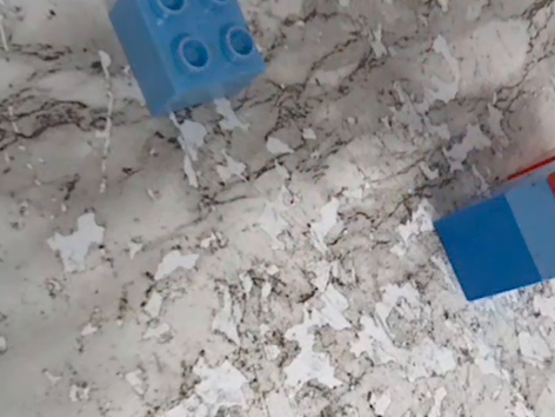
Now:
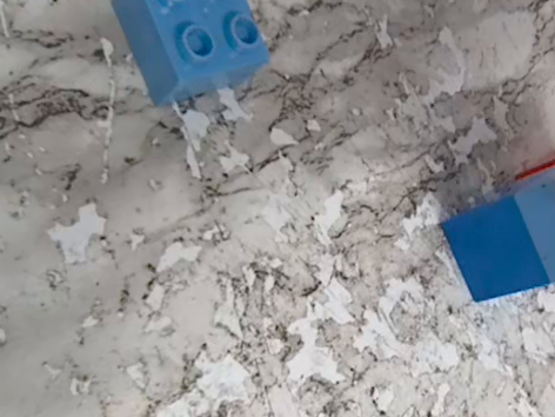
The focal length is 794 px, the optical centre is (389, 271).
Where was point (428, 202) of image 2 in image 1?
[423, 208]
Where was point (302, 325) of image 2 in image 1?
[299, 331]
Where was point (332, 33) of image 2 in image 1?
[326, 43]
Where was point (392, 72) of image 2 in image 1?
[386, 80]
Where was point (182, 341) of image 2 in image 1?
[180, 347]
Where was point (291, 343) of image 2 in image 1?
[288, 349]
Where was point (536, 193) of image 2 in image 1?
[527, 192]
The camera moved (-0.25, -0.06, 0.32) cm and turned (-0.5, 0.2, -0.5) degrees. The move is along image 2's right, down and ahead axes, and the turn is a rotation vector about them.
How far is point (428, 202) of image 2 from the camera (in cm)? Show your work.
Same point in image 1: (423, 208)
Lens distortion: small
With the camera's turn undone = (423, 208) rotated by (0.5, -0.2, 0.5) degrees = (421, 201)
Shift in x = 421 - 428 = -7 px, too small to triangulate
Estimated depth ~ 29.6 cm
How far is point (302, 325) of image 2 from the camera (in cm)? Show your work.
Same point in image 1: (299, 331)
Lens distortion: small
With the camera's turn undone = (299, 331) rotated by (0.5, -0.2, 0.5) degrees = (296, 323)
Shift in x = 296 - 302 = -6 px, too small to triangulate
Estimated depth ~ 25.4 cm
